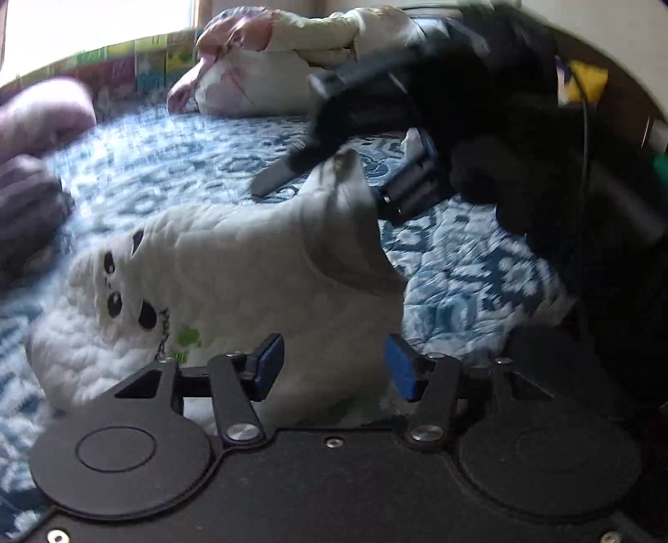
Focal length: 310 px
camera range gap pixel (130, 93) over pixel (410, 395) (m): 1.13
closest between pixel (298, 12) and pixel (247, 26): pixel (247, 26)
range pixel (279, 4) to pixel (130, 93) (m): 1.06
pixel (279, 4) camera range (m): 1.41
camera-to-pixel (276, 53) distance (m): 0.76
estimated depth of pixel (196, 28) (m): 1.25
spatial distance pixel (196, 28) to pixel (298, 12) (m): 0.68
